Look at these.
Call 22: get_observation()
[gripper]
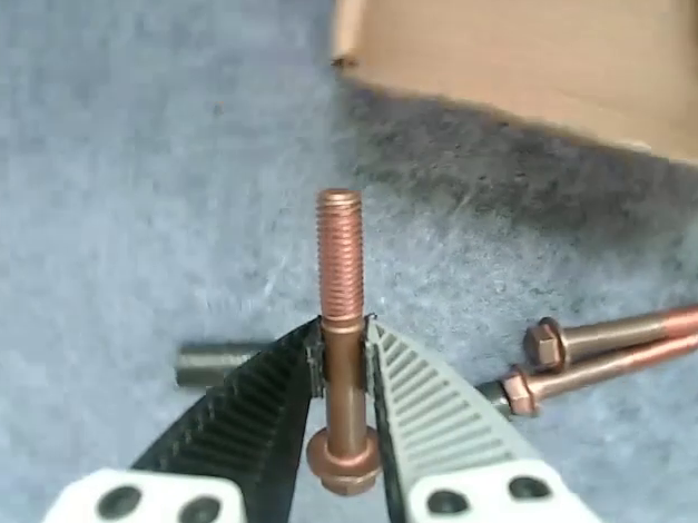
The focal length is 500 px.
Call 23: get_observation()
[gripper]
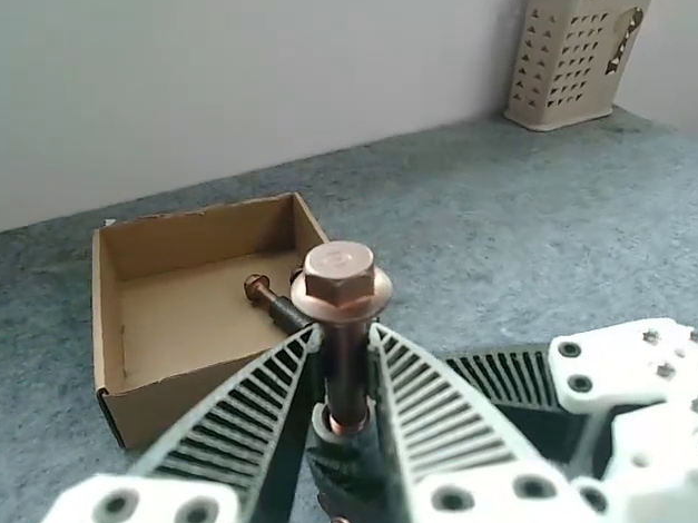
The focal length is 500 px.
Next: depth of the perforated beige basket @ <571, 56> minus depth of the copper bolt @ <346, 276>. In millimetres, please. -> 433 millimeters
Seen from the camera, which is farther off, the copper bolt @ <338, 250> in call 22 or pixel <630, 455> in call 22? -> pixel <630, 455> in call 22
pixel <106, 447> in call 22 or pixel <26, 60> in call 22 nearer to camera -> pixel <26, 60> in call 22
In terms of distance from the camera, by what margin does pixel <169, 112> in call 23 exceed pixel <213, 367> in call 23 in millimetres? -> 185 millimeters
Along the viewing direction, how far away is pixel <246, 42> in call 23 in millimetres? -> 446 millimeters
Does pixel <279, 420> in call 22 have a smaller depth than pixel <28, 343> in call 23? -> yes
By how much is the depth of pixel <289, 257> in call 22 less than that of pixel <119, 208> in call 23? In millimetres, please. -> 281 millimeters
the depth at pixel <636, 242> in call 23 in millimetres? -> 442 millimeters
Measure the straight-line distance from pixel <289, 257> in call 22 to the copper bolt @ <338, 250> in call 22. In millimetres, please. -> 68 millimeters
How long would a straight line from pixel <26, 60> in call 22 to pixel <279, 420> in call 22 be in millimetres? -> 150 millimeters
